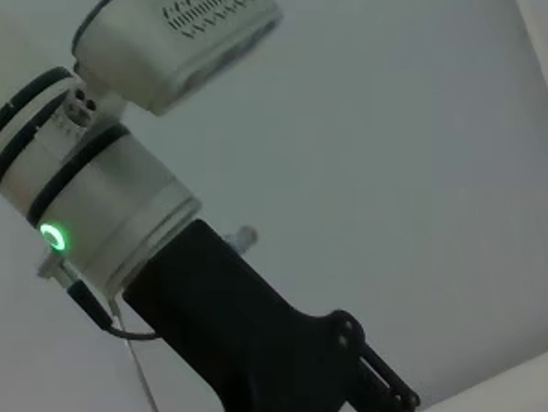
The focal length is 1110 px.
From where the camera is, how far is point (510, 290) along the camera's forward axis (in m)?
0.924

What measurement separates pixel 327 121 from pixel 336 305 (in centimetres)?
14.6

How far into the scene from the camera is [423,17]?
89.3 centimetres

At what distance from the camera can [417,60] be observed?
2.933 feet

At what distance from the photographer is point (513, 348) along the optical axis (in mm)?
928

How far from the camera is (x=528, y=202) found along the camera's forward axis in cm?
92.4

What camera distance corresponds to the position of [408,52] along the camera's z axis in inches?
35.11

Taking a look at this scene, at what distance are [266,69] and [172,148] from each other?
0.316 feet

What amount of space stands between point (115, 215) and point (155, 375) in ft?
1.478

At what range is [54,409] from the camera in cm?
83.8

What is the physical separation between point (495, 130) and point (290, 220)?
0.185 m

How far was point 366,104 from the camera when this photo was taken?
2.904 ft

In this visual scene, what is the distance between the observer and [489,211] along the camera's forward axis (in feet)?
3.005

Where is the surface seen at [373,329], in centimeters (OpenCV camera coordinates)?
(7.9, 9.8, 89.7)

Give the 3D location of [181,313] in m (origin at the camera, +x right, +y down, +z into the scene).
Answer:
(-0.035, 0.041, 0.426)

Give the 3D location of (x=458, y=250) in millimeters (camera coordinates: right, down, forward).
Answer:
(148, 35, 911)

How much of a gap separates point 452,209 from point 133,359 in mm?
281
